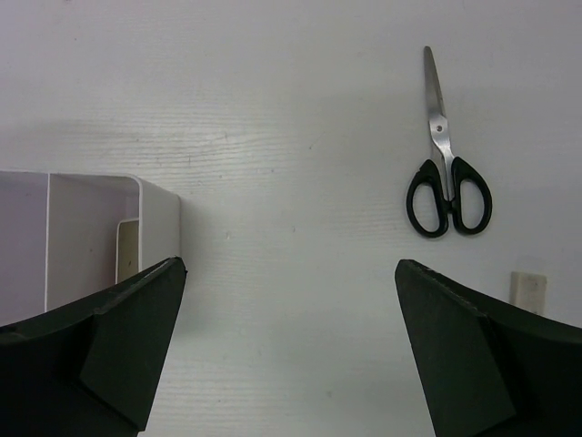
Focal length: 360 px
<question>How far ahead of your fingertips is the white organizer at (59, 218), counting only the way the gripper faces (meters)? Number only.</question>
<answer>0.059</answer>
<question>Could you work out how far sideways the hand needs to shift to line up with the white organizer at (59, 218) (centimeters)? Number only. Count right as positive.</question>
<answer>-14.0</answer>
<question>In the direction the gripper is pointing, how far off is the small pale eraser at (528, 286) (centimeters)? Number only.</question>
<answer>5.4</answer>
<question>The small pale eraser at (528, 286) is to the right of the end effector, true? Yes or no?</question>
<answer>Yes</answer>
